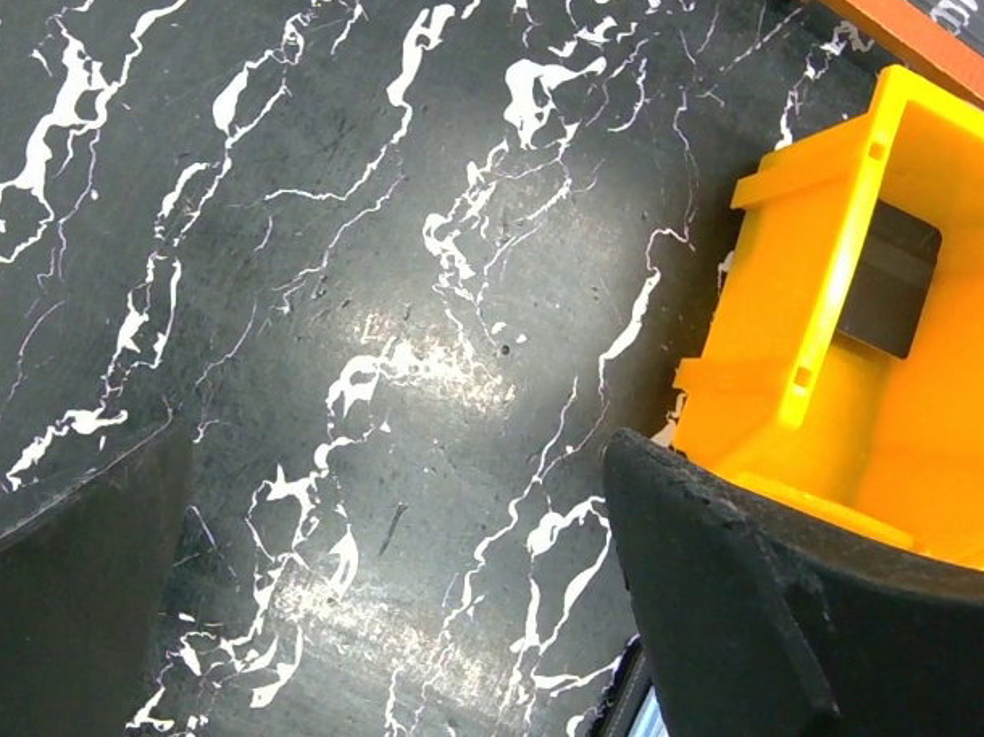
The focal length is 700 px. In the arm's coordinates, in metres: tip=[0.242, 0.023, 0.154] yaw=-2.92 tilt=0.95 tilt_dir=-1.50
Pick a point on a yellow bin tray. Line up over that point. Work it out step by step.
Yellow bin tray: pixel (926, 447)
Going straight down, the gripper lands at: (326, 417)
Offset right in the image ≈ 0.258 m
Offset up in the image ≈ -0.013 m
Image right, in the arm's axes = (cos(yaw), sin(yaw)) = (cos(-2.92), sin(-2.92)) = (-0.976, -0.220)
Image up, in the arm's axes = (-sin(yaw), cos(yaw)) = (0.220, -0.976)
Move = offset right * image right + offset up * image up = 0.258 * (-0.976, -0.220) + (-0.013) * (0.220, -0.976) = (-0.255, -0.044) m
New position = tip + move = (0.242, 0.023) + (-0.255, -0.044) = (-0.013, -0.021) m
Distance to move = sqrt((-0.255)^2 + (-0.044)^2) = 0.259 m
Lined up before moving (within 0.02 m)? 0.259 >= 0.02, so no
